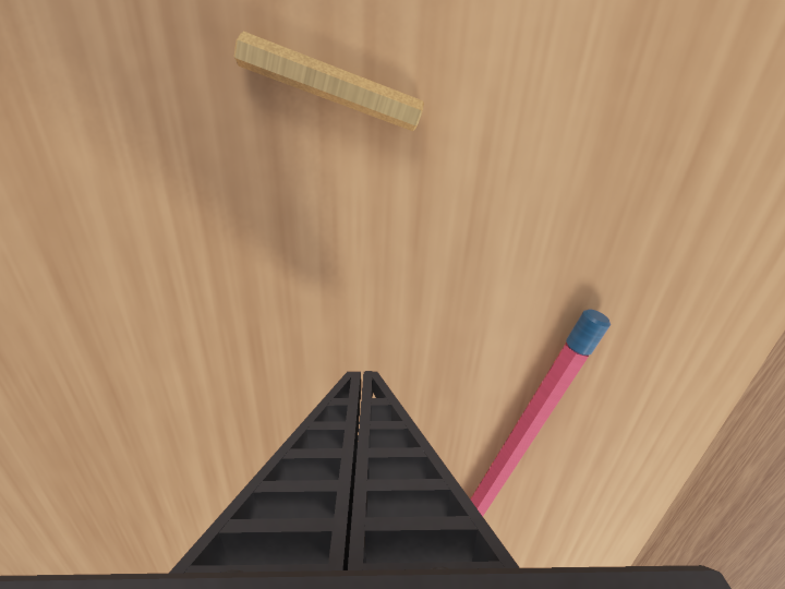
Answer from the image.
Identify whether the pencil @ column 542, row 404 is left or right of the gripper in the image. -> Right
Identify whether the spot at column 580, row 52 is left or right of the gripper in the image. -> Right
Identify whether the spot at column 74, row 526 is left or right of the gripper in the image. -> Left
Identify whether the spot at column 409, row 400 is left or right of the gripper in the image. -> Right
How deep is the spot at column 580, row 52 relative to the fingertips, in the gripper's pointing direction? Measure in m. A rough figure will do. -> Around 0.02 m
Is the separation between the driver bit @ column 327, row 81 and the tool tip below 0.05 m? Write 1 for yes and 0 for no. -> 0
